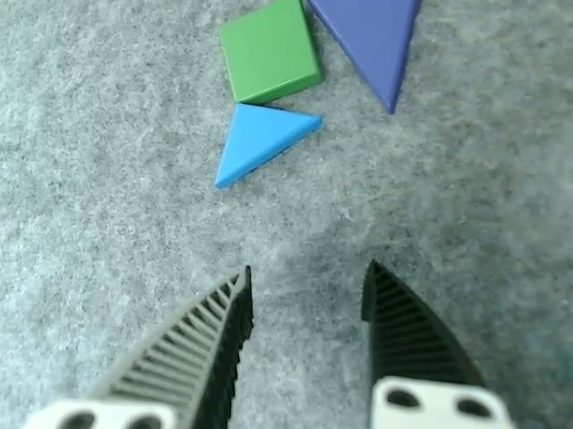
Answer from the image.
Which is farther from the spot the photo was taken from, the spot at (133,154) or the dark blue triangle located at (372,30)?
The spot at (133,154), by depth.

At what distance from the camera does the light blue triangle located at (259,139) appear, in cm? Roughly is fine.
I'd estimate 15 cm.

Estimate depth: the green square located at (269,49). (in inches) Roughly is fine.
Looks like 6 in.

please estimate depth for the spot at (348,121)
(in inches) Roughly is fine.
6 in, roughly.

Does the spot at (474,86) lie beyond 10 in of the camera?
nope

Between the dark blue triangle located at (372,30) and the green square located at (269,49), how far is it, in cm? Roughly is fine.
Close to 4 cm.

